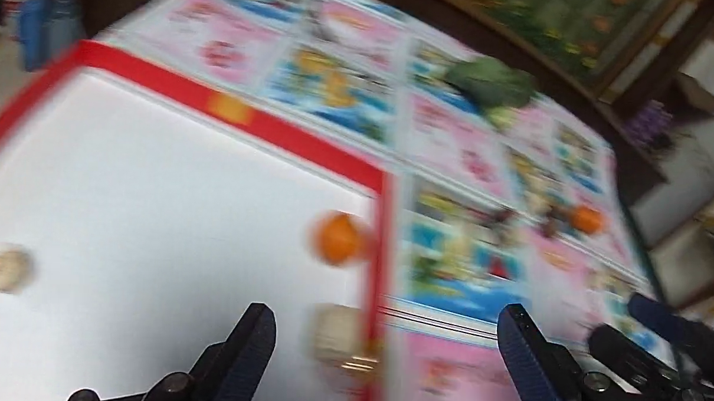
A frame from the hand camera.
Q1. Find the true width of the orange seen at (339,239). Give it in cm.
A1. Looks like 2.9 centimetres.

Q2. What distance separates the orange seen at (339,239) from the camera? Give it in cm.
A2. Somewhere near 19.6 centimetres.

